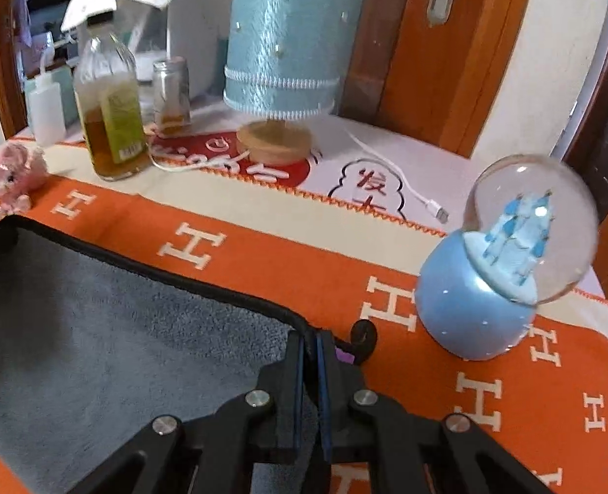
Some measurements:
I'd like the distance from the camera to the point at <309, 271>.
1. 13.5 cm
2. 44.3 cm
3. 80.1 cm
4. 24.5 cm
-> 4
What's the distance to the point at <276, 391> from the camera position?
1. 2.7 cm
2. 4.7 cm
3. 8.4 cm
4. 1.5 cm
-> 3
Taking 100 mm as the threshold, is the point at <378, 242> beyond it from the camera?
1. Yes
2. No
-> 1
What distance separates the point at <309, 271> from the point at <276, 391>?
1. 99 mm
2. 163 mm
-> 2
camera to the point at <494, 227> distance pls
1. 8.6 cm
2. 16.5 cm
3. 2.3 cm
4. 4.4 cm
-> 2
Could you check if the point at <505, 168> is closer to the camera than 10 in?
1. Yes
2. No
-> 1
